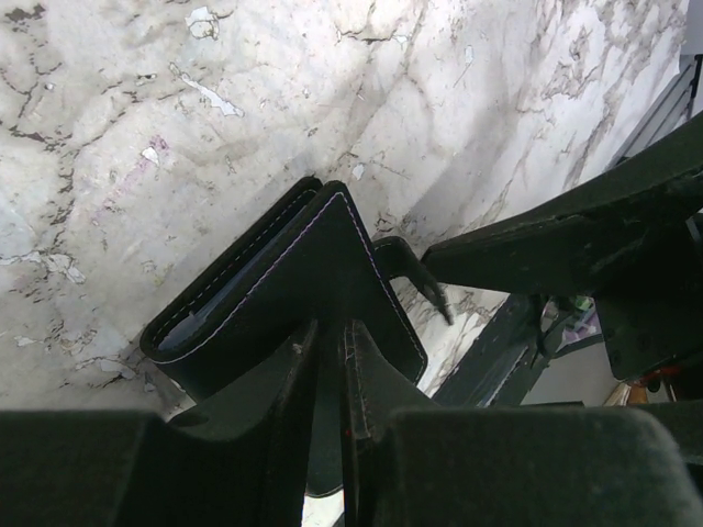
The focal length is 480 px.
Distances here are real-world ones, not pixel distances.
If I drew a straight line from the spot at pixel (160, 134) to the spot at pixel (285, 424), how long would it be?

7.9 cm

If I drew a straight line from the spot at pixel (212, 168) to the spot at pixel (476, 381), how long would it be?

24.1 cm

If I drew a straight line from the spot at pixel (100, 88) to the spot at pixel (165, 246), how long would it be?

4.1 cm

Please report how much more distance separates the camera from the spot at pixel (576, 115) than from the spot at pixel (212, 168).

19.2 cm

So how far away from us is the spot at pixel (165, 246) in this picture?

12.6 cm

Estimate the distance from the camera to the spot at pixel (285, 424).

7.8 cm

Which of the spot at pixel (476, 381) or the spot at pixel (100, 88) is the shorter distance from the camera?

the spot at pixel (100, 88)

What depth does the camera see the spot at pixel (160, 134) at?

11.8 cm

